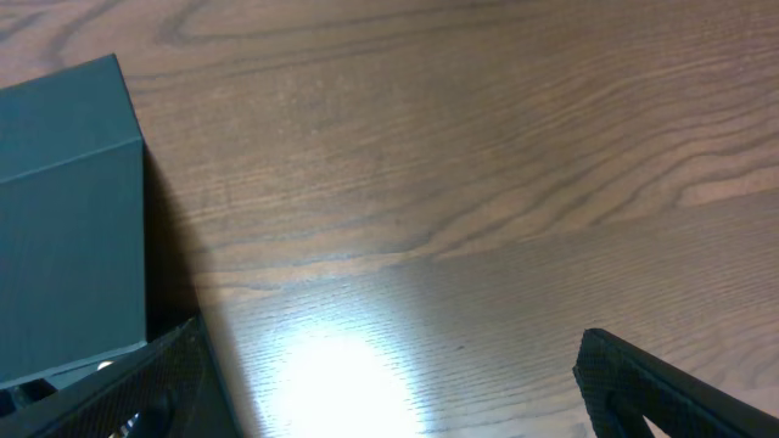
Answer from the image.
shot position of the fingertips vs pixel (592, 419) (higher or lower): higher
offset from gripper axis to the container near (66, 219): left 272 millimeters, down 68 millimeters
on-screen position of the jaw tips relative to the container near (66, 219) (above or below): below
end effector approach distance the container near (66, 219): 226 millimeters
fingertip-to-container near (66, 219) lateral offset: left 272 millimeters
